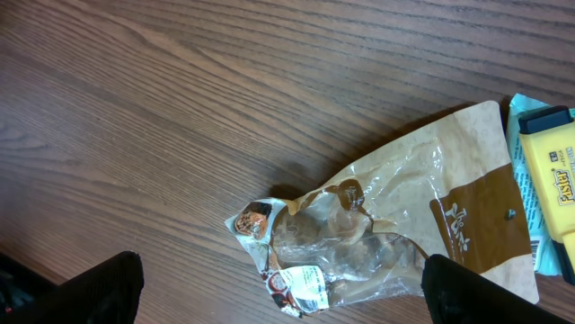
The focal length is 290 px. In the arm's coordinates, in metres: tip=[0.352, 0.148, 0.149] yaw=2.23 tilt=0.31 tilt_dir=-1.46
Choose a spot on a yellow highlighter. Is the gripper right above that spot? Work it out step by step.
Yellow highlighter: pixel (545, 125)
Spot straight below the gripper: (336, 154)
Error right in the image ≈ 0.119 m
Error up in the image ≈ 0.036 m
Image right, in the arm's axes = (cos(yaw), sin(yaw)) = (cos(2.23), sin(2.23)) = (-0.612, 0.790)
Image up, in the arm's axes = (-sin(yaw), cos(yaw)) = (-0.790, -0.612)
Move = error right × image right + error up × image up = 0.119 × (-0.612, 0.790) + 0.036 × (-0.790, -0.612) = (-0.101, 0.072) m
New position = tip + move = (0.352, 0.148) + (-0.101, 0.072) = (0.251, 0.220) m
Distance to move = √((-0.101)² + 0.072²) = 0.124 m
Lined up (within 0.02 m)? 0.124 ≥ 0.02, so no
